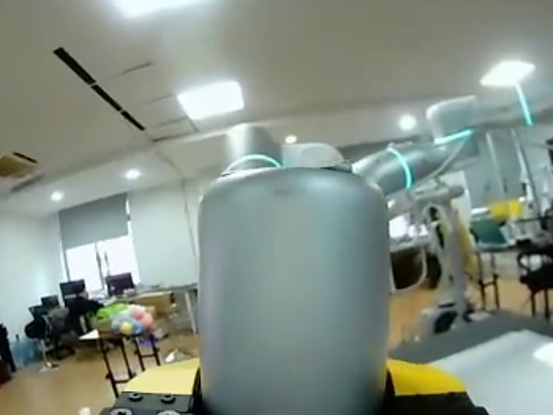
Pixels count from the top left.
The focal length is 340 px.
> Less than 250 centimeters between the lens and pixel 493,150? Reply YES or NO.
NO
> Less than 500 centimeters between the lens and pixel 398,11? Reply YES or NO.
YES
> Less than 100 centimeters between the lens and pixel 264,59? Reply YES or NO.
NO
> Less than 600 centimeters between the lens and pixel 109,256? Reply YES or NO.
YES
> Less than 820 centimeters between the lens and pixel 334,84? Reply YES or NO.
YES
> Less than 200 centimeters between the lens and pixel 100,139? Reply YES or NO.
NO
